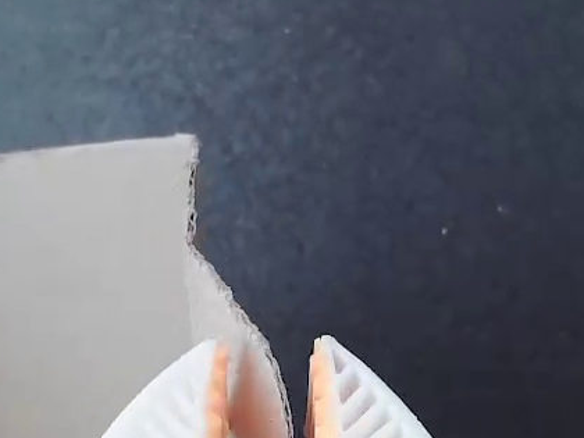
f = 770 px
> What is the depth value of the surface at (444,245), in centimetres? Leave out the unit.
28.5
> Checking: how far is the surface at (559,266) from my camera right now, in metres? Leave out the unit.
0.263
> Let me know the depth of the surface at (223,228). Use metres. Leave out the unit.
0.329
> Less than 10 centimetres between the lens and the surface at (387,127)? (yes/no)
no
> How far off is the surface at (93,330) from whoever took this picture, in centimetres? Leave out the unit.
21.8
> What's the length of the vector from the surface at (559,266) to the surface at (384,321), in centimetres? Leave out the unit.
7.0
